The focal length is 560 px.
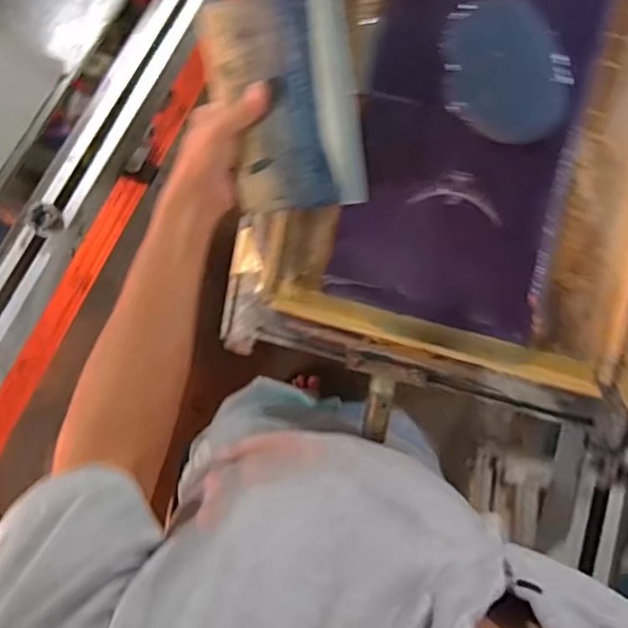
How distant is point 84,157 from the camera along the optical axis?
0.70 meters

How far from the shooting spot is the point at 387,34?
0.54 metres

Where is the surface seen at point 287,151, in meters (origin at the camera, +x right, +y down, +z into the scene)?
(-0.025, -0.153, 0.496)

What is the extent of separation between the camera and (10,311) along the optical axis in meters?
0.65

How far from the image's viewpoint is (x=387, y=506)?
370 millimetres

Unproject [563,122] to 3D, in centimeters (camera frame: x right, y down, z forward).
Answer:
(24.1, -19.2, 53.9)

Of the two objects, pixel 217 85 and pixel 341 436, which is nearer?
pixel 217 85

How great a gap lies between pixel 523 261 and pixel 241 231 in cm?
29.2

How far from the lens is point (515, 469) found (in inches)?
42.94

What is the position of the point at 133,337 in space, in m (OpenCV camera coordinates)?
(-0.144, 0.013, 0.449)

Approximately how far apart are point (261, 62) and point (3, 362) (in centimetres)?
47.9

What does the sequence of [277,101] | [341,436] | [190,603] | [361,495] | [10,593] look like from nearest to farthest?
[190,603] < [10,593] < [361,495] < [277,101] < [341,436]

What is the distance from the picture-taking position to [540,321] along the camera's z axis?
0.59 metres

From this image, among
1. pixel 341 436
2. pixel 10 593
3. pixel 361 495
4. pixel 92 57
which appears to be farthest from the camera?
pixel 92 57

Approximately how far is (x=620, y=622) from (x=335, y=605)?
0.13 metres

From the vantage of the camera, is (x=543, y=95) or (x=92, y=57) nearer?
(x=543, y=95)

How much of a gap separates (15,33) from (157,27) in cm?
21.9

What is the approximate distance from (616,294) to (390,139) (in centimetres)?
26.6

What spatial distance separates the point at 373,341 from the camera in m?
0.61

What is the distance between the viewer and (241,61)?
460 mm

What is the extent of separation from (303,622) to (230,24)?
0.43m

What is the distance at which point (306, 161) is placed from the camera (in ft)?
1.64
